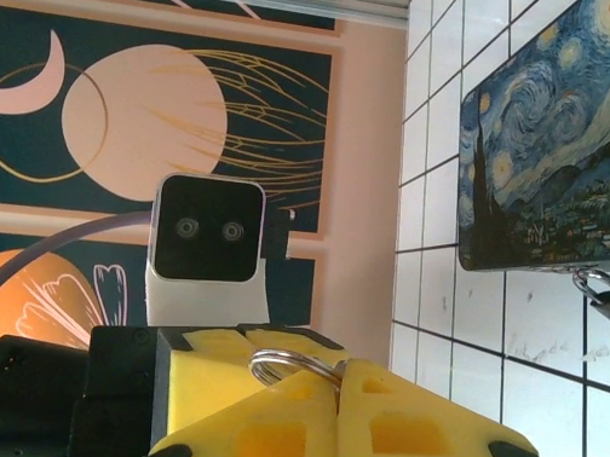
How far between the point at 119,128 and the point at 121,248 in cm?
18.8

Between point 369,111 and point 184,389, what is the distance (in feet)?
2.377

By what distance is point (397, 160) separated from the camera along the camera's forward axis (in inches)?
30.99

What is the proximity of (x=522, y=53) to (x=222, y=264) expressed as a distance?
21.1 centimetres

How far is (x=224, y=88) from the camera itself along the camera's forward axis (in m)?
0.778

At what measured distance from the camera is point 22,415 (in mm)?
218

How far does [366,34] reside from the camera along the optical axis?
806 millimetres

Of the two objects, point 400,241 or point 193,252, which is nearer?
point 193,252

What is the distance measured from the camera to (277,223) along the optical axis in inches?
8.16

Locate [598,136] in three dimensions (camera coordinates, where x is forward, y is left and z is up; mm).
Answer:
(203, -129, 41)

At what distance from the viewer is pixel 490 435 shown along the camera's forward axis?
0.063m

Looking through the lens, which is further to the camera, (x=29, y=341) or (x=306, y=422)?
(x=29, y=341)

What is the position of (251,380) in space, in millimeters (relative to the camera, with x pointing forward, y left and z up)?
(116, 13, -36)

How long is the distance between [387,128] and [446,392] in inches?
17.58

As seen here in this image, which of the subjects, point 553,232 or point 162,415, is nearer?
point 162,415

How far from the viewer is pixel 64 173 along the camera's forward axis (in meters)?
0.739

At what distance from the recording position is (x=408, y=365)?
2.041ft
